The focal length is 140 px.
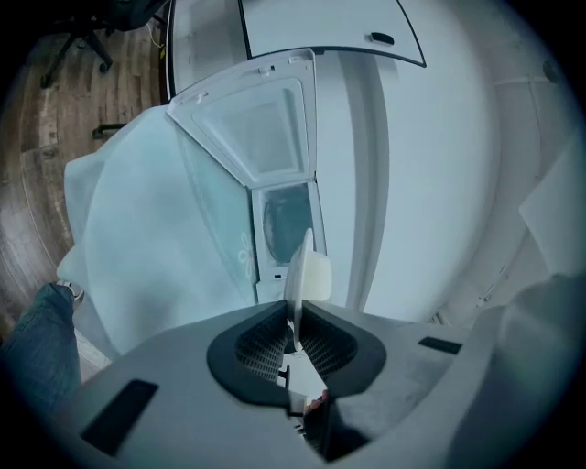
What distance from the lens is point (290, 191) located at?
20.37 inches

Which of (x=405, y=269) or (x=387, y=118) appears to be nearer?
(x=387, y=118)

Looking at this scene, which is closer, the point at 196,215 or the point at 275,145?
the point at 196,215

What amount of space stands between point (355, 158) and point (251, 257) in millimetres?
876

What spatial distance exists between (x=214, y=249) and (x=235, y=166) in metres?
0.228

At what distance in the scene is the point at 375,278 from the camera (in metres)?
1.120

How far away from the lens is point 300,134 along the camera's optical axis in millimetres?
257

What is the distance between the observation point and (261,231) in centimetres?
47.4

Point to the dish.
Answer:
(301,272)

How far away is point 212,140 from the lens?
0.235 metres

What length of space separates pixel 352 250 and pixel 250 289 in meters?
0.980

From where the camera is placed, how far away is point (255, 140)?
0.875ft

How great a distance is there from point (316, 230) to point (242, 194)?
279mm

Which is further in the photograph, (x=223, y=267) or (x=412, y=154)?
(x=412, y=154)

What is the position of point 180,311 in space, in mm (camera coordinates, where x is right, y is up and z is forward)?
(-180, -123, 166)

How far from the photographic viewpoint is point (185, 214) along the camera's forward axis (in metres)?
0.210

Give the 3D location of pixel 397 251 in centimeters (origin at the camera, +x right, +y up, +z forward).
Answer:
(85.1, -14.0, 97.4)

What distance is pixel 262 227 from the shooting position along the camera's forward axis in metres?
0.475
